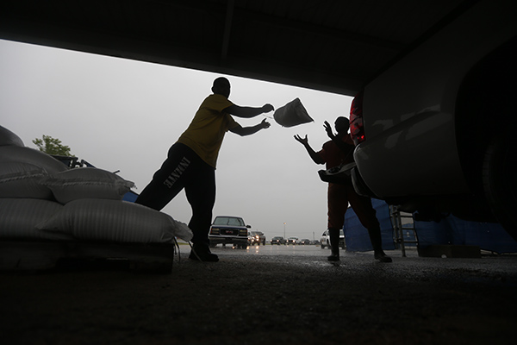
### depth from camera for the point at x=402, y=29
I need it in m. Roughly is fine. Number only.
3.6

### Distance from camera: which is greater, the dark pants at x=193, y=185 or the dark work boot at x=377, y=245?
dark work boot

### Kindly provide the distance between the dark pants at x=193, y=185 and the dark work boot at x=377, y=245. I need it in m. Roughly is fine. Number only.
2.0

### Along the viewing direction, how far away is the point at x=392, y=173 in m? Roughly is fine. Number only.
1.7

